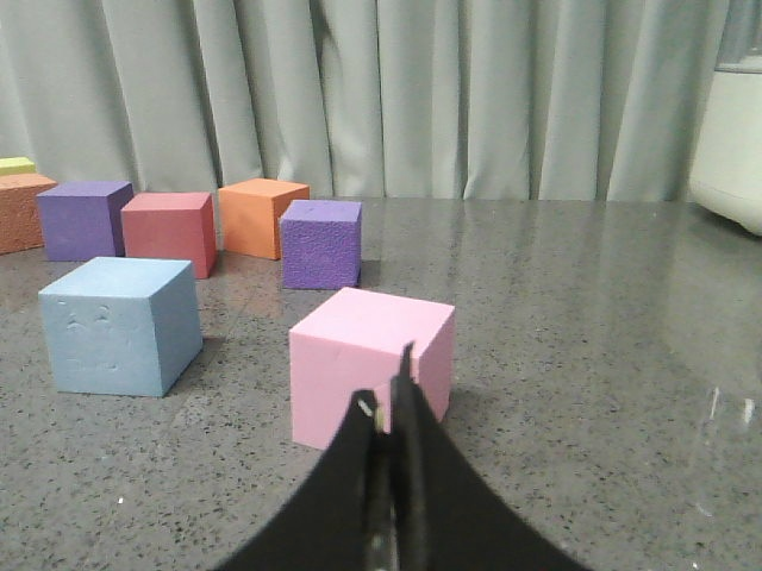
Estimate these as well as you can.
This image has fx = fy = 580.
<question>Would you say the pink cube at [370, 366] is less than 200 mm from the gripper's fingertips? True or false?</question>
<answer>true</answer>
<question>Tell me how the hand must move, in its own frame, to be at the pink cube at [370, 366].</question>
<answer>7 mm to the left / 55 mm down / 123 mm forward</answer>
